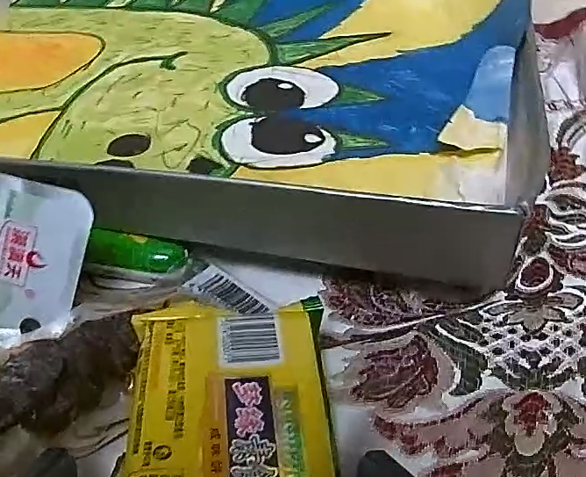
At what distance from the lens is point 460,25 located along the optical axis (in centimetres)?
34.7

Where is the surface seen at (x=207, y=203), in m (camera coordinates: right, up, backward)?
(-0.029, 0.012, -0.223)

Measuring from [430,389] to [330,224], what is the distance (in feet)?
0.210

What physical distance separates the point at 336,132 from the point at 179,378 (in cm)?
16.0

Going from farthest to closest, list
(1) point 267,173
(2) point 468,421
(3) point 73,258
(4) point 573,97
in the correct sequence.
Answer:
(4) point 573,97 → (1) point 267,173 → (3) point 73,258 → (2) point 468,421

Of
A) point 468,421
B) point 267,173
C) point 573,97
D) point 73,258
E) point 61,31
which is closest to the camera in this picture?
point 468,421

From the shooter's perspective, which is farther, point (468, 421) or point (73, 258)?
point (73, 258)

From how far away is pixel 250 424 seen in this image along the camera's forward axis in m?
0.143

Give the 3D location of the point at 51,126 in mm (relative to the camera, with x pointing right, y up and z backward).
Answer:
(-119, 58, -309)

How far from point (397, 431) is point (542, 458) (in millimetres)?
42

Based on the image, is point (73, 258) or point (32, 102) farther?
point (32, 102)

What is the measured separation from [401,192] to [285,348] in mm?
106

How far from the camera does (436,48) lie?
336 millimetres

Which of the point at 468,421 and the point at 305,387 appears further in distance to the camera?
the point at 468,421

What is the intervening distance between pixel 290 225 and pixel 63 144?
0.137 m

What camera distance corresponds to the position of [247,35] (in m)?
0.362

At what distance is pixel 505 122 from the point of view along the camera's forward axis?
0.883 ft

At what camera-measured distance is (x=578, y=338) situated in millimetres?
195

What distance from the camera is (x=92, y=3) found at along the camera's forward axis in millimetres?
414

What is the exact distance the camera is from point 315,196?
0.209 metres

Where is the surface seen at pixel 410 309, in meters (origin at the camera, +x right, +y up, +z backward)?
(0.041, -0.024, -0.225)

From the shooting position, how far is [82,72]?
1.147 feet

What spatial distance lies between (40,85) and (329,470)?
0.293 metres
